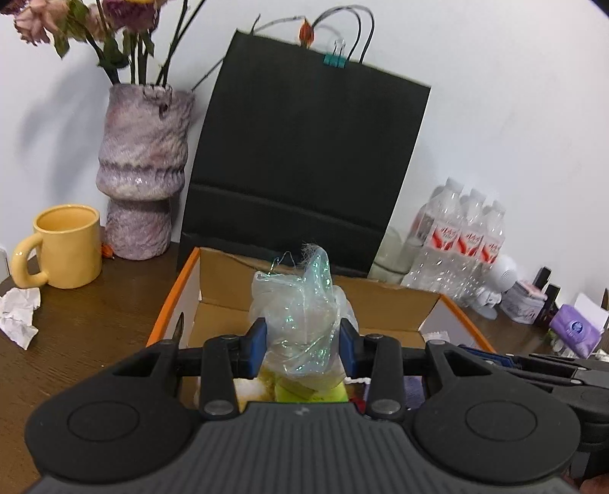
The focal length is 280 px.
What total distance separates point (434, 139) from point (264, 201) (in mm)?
317

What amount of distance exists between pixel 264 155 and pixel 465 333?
0.33 meters

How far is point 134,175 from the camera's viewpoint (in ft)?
0.98

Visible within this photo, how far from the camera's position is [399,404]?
60 mm

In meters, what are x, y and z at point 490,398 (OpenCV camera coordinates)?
(0.047, 0.036, 0.054)

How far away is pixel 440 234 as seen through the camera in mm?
439

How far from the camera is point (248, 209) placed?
34.3 centimetres

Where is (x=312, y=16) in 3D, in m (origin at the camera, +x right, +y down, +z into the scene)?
(0.015, -0.372, 0.327)

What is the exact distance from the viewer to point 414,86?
283 mm

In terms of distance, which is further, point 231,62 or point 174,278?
point 174,278

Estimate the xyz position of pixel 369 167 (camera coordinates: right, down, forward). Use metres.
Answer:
(0.081, -0.106, 0.328)

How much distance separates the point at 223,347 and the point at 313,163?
0.907 ft

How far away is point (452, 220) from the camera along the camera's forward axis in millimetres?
438

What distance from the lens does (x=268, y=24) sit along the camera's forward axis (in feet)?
1.06

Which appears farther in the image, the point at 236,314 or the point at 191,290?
the point at 236,314

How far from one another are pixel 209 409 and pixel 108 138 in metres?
0.36

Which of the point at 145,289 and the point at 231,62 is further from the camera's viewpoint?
the point at 145,289

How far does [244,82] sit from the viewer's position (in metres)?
0.28

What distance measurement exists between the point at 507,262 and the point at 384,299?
1.140ft

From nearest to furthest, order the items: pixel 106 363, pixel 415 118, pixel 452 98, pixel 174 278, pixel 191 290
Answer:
pixel 106 363 → pixel 191 290 → pixel 415 118 → pixel 174 278 → pixel 452 98

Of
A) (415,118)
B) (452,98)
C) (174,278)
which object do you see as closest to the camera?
(415,118)

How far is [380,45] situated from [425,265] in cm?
38.5

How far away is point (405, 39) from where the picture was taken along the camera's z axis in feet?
1.14
